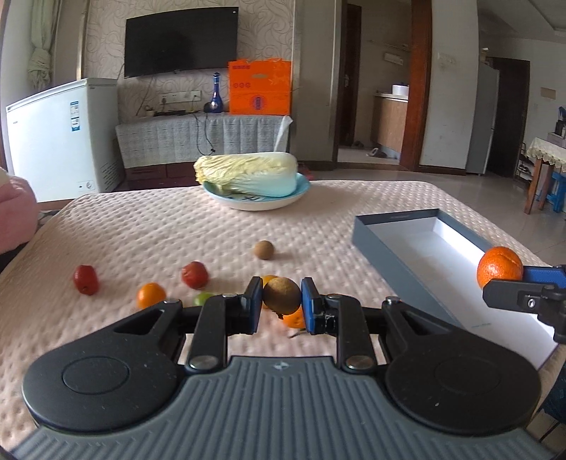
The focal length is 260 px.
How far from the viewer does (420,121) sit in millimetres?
2277

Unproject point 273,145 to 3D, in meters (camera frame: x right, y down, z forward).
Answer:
(-0.056, -0.521, 1.753)

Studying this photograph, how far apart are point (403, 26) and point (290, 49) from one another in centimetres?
243.6

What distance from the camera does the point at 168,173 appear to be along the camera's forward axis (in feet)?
5.611

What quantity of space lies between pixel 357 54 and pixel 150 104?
2.700 metres

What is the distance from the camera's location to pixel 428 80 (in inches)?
81.44

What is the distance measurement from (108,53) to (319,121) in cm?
193.9

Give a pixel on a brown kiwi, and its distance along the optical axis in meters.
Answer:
(282,294), 0.133 meters

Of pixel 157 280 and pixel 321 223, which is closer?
pixel 157 280

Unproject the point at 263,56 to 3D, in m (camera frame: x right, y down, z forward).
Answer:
(-0.150, -1.321, 1.816)

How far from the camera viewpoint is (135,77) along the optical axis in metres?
1.665

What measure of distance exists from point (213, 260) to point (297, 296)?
8.41 inches

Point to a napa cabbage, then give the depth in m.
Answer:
(248,173), 0.461 m

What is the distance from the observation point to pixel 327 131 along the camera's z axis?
7.114 ft

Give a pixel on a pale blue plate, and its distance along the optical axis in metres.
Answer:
[255, 203], 0.421 metres

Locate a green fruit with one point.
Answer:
[203,299]

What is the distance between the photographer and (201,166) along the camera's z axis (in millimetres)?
477

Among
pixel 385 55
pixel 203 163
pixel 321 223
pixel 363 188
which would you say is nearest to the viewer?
pixel 321 223

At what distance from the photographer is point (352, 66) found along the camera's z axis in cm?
301.4

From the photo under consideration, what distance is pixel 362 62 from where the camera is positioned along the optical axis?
3.003 m

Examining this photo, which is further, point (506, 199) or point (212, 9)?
point (506, 199)
